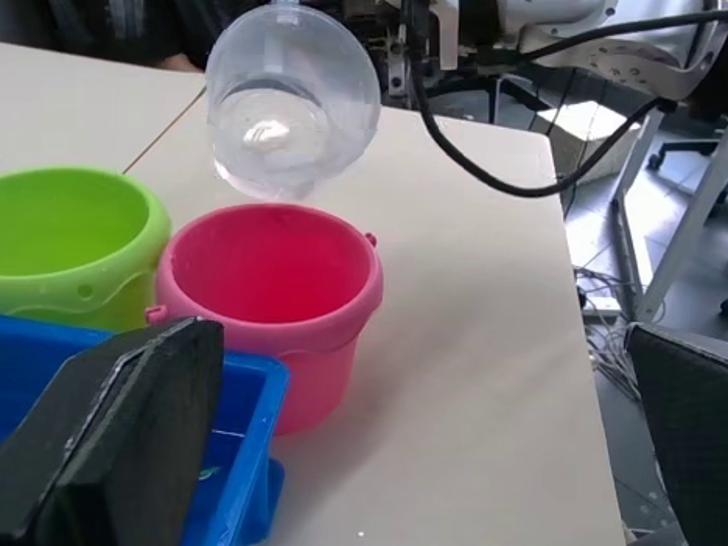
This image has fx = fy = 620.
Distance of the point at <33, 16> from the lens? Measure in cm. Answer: 93.6 centimeters from the camera.
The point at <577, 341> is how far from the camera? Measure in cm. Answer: The point at <577, 341> sits about 38.0 centimeters away.
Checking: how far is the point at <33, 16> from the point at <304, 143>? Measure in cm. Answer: It's about 82.4 centimeters.
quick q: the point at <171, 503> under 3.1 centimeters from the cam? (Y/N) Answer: N
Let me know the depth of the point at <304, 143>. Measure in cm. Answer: That's 31.6 centimeters.
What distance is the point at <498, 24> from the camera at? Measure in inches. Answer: 12.5 inches from the camera.
